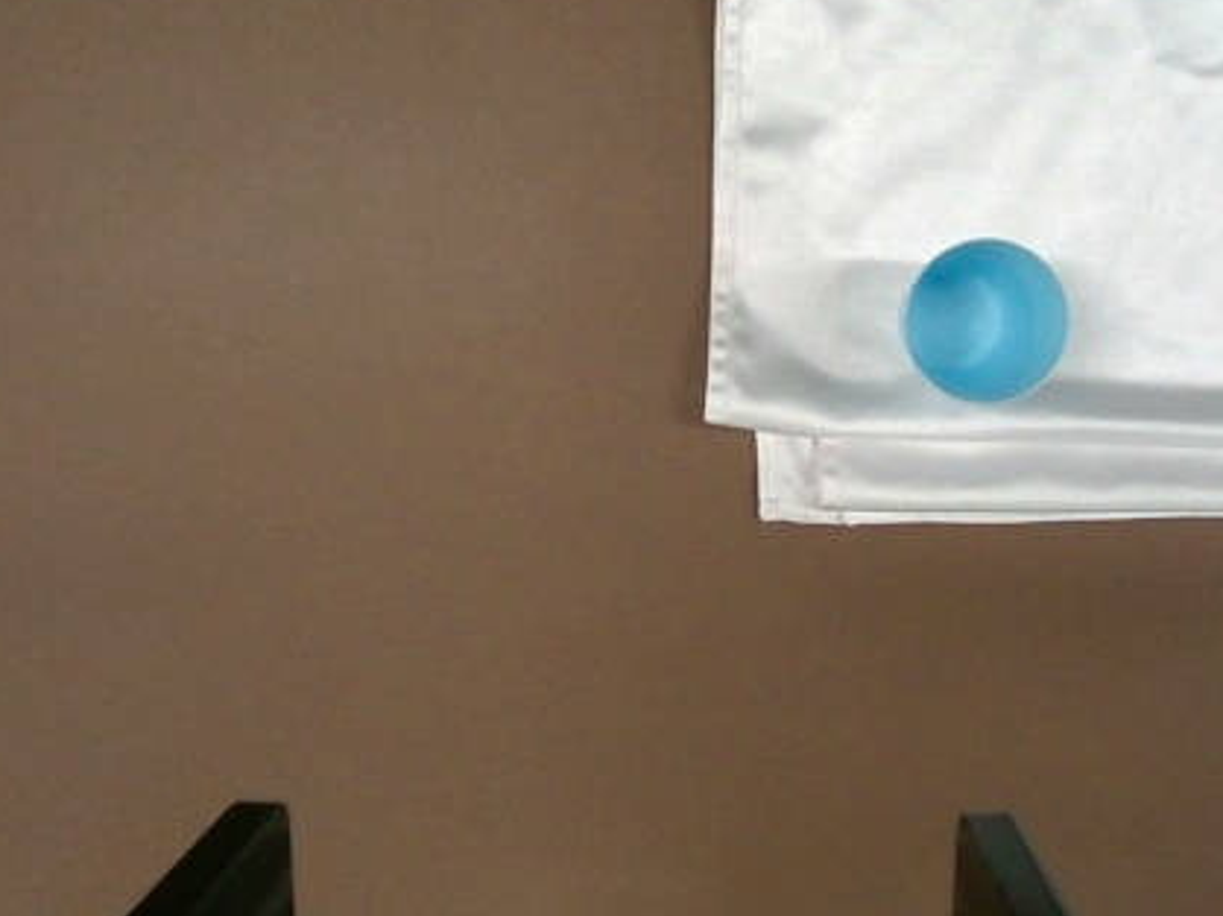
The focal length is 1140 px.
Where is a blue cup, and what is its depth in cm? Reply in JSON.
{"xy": [984, 320], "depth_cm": 52.2}
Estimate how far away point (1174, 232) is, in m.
0.588
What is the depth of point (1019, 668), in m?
0.619
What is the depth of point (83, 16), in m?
0.595
